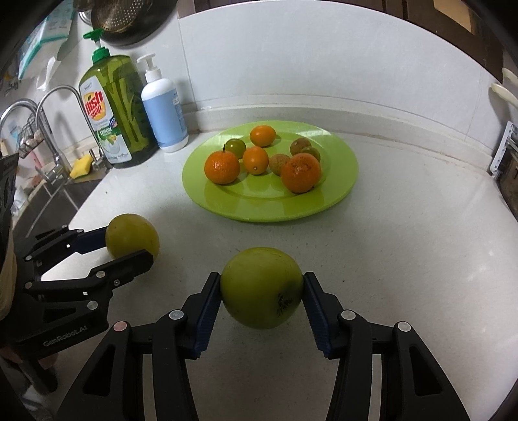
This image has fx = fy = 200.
What's the camera's distance to the green plate at (254,198)? Report lengths in cm.
20.9

How much is the width of the green apple at (261,287)? Report lengths in cm.
4.5

which one is more distant the green detergent bottle at (116,124) or the green apple at (261,287)
green detergent bottle

